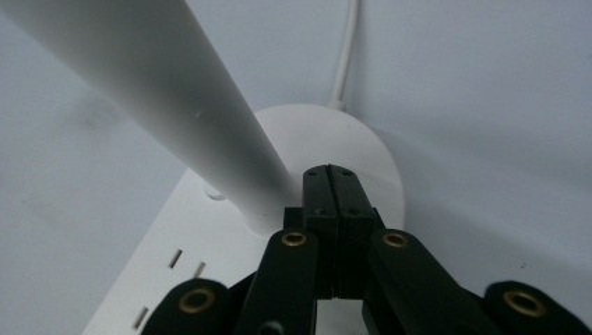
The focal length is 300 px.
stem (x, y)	(173, 90)
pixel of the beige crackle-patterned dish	beige crackle-patterned dish not visible
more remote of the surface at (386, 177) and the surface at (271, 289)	the surface at (386, 177)
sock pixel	sock not visible
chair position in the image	not in the image
